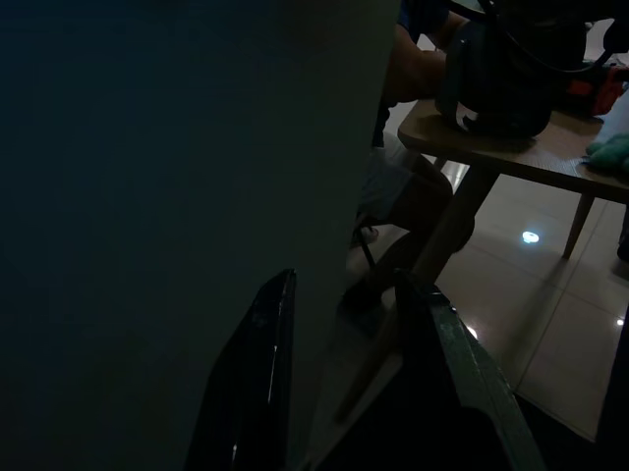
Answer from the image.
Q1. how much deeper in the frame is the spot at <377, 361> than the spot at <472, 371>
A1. ~33.1 inches

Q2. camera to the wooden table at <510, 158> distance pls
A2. ~21.0 inches

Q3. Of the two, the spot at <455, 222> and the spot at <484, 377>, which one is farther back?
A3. the spot at <455, 222>

